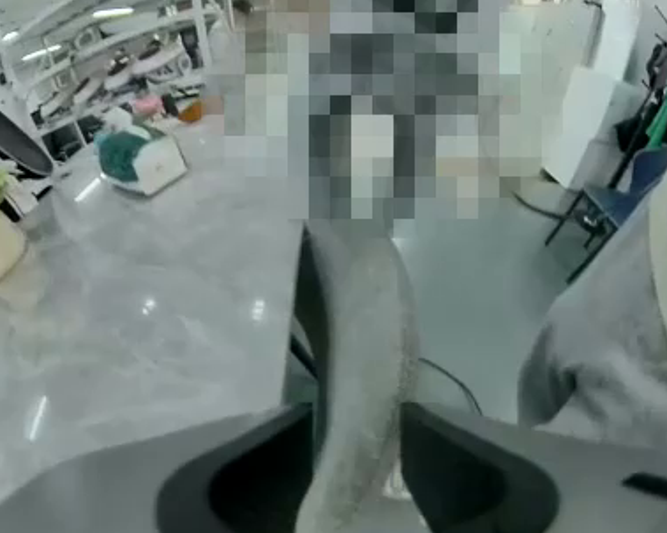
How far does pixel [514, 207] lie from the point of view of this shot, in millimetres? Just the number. 1553
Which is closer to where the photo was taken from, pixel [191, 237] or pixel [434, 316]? pixel [191, 237]
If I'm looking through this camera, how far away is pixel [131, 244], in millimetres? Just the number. 285
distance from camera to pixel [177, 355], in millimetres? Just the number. 189
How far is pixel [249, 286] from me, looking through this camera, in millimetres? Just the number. 234
